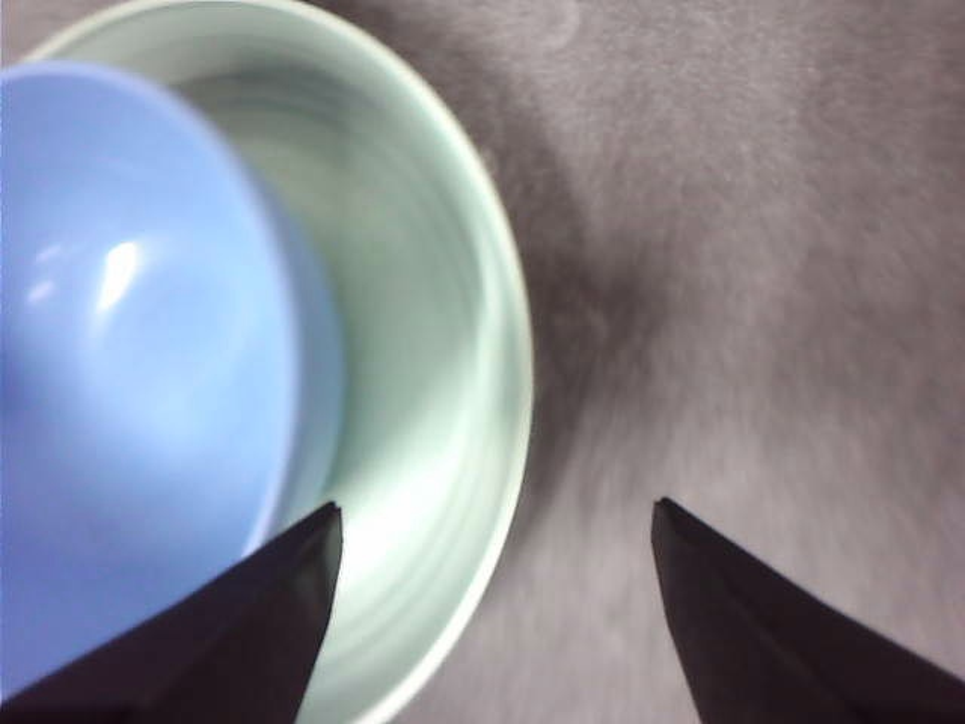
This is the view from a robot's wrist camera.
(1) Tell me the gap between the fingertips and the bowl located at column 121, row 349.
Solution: Estimated at 14.4 centimetres.
